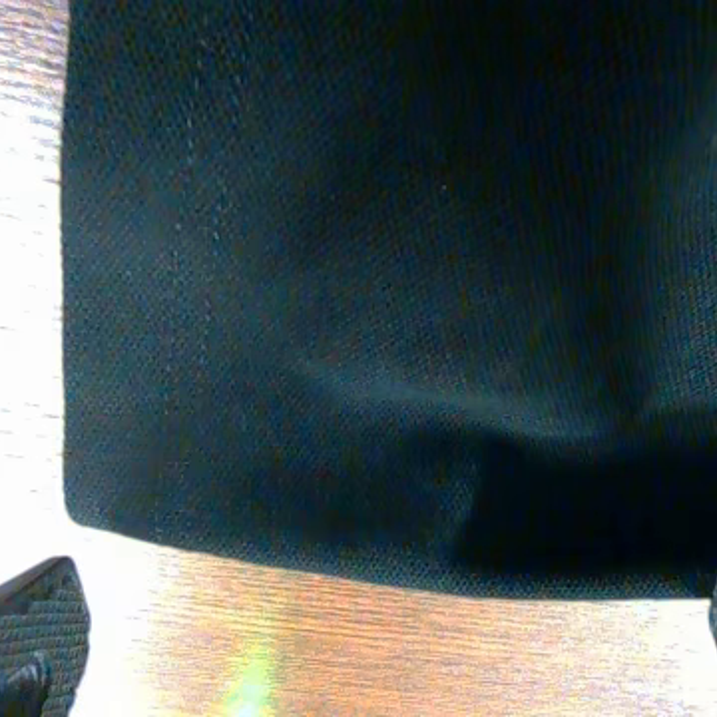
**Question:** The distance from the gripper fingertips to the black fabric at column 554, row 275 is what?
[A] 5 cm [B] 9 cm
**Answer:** A

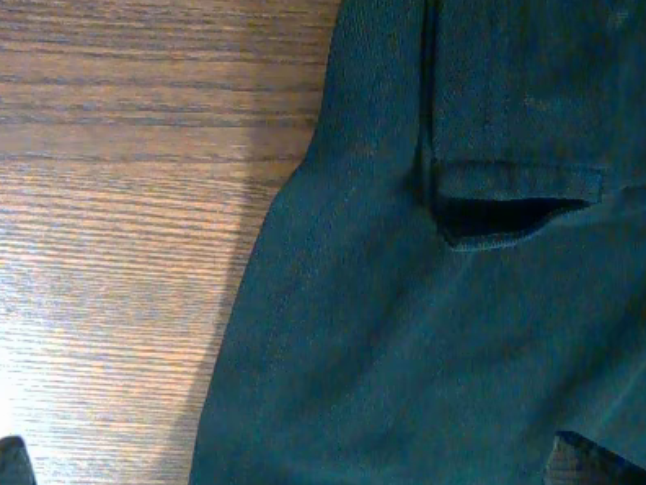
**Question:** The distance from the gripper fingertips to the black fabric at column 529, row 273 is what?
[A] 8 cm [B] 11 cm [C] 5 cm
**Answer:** B

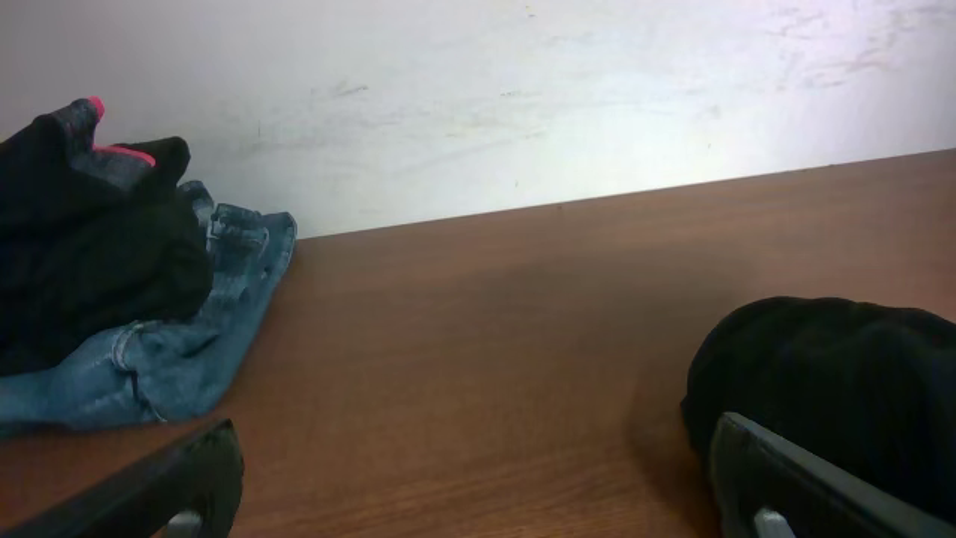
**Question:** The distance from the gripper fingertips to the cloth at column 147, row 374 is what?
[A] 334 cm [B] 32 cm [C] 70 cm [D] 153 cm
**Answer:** B

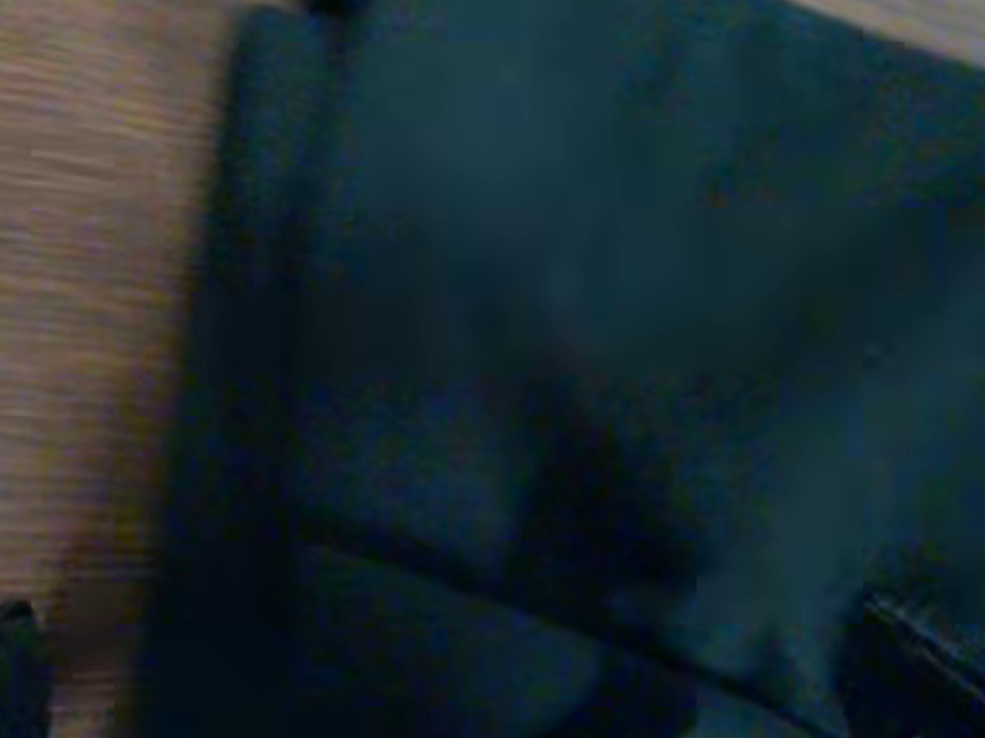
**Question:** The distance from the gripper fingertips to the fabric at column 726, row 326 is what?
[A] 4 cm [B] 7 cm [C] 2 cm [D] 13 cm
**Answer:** B

